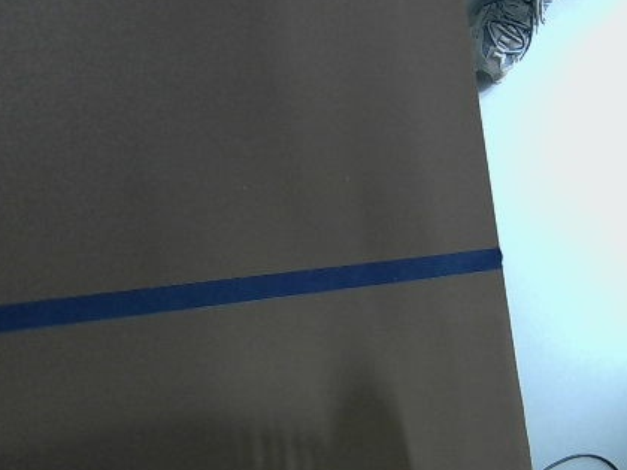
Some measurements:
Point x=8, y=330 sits 25.6 centimeters from the camera.
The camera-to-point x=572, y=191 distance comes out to 119.6 centimeters.
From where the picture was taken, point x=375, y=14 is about 31.7 centimeters away.
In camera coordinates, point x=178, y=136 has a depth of 28.4 centimeters.
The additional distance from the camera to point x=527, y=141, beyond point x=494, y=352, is 87.3 centimeters.
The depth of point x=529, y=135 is 118.5 centimeters.
